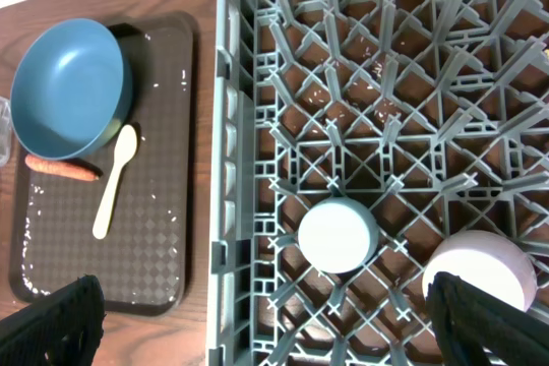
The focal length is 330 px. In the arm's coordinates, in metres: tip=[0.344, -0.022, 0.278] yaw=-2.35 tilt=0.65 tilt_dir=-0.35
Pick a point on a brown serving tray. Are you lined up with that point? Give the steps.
Brown serving tray: pixel (134, 259)
Where the gripper would land, going straight down: (326, 258)
Error right in the image: about -0.262 m
Error up in the image: about -0.017 m
Image right, in the arm's axes = (cos(yaw), sin(yaw)) = (cos(-2.35), sin(-2.35)) = (-0.703, -0.711)
Image up, in the arm's axes = (-sin(yaw), cos(yaw)) = (0.711, -0.703)
Move = error right * image right + error up * image up = -0.262 * (-0.703, -0.711) + (-0.017) * (0.711, -0.703) = (0.172, 0.198) m
Goal = tip + move = (0.344, -0.022) + (0.172, 0.198) = (0.516, 0.176) m
Distance to move = sqrt(0.172^2 + 0.198^2) = 0.262 m
Lined up (within 0.02 m)? 0.262 >= 0.02, so no
